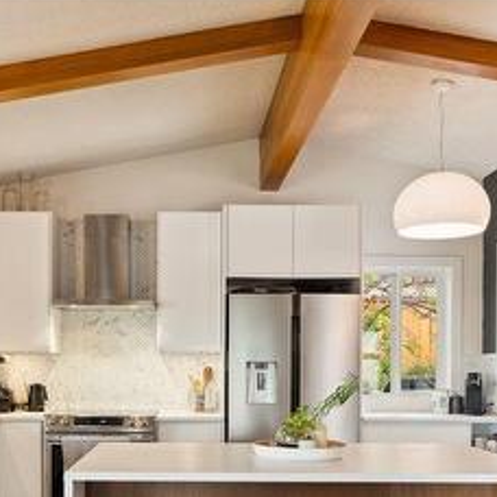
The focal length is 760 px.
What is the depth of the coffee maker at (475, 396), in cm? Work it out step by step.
Edge pixels: (474, 371), (474, 415)
Real size ≈ 31.4 cm
Size in the image = 415 − 371 = 44 px
Distance = focal length × real size / size in the image = 760 × 31.4 / 44 = 542.4 cm
